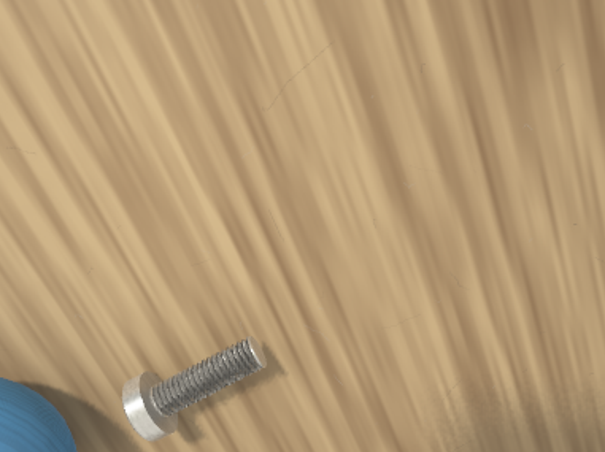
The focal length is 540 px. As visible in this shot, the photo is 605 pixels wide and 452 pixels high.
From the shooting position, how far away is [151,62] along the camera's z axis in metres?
0.154

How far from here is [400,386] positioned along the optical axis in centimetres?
19.8

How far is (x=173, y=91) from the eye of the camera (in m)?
0.157

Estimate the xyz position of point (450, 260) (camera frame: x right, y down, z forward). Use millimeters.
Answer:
(48, 12, 184)

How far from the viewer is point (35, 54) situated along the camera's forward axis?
15.0cm

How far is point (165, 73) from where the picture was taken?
0.511 feet

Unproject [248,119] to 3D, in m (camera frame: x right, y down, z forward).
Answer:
(-0.016, -0.031, 0.162)

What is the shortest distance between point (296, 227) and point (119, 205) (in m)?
0.056

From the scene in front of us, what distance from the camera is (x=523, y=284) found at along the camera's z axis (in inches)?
7.46

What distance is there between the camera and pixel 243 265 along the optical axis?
0.579ft

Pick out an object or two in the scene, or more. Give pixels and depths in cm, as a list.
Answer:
- bolt [186, 387]: 17.1 cm

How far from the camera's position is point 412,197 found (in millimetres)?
175
